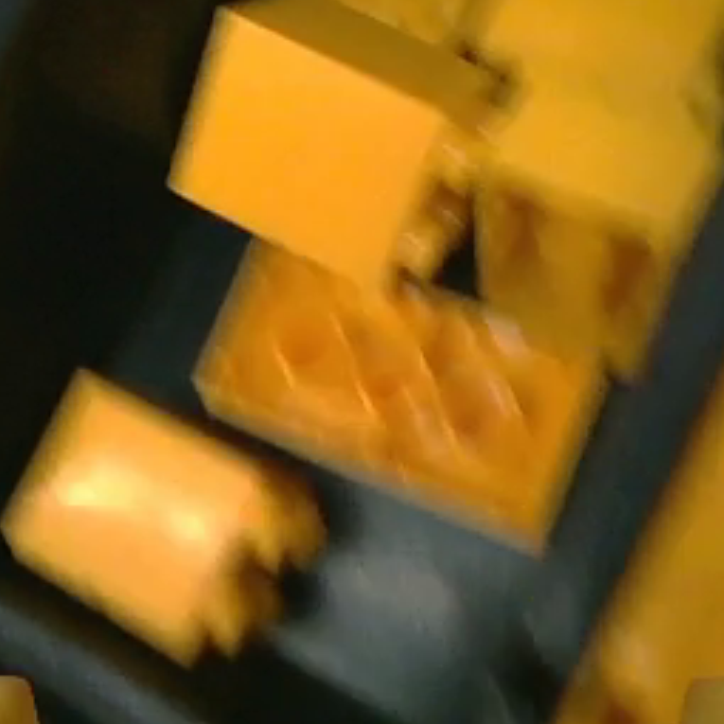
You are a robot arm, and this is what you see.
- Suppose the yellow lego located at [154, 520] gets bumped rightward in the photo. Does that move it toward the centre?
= yes
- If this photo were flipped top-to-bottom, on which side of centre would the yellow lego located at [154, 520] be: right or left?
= left
